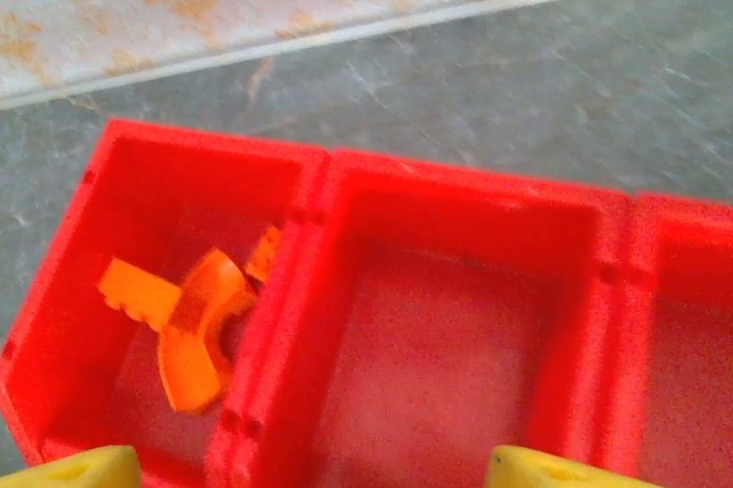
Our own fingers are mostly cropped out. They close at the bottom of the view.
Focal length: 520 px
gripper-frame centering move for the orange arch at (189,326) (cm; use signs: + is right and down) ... [-6, 7]
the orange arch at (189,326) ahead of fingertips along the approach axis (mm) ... 161
